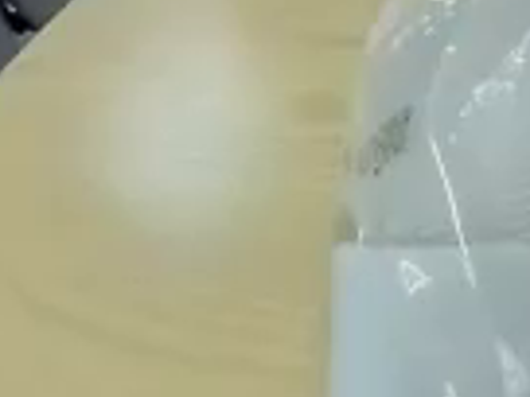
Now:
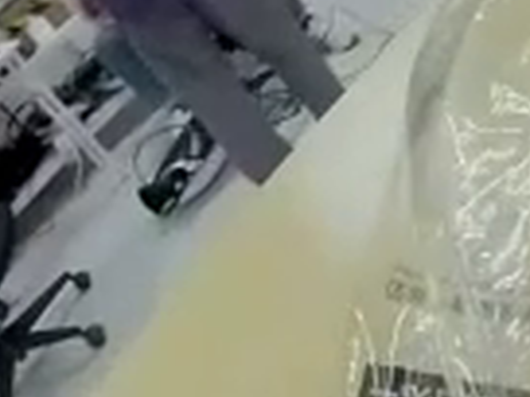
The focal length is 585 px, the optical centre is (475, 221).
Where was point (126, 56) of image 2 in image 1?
out of view
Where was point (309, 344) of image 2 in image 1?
out of view
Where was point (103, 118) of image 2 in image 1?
out of view
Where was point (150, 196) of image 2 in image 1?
out of view
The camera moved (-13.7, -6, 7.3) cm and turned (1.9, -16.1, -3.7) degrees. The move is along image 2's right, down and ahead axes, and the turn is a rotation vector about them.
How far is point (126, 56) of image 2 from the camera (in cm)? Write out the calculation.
In image 1: out of view, so can't triangulate
Depth by eye ~ 216.7 cm
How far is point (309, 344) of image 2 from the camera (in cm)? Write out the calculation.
In image 1: out of view, so can't triangulate
Depth by eye ~ 29.2 cm
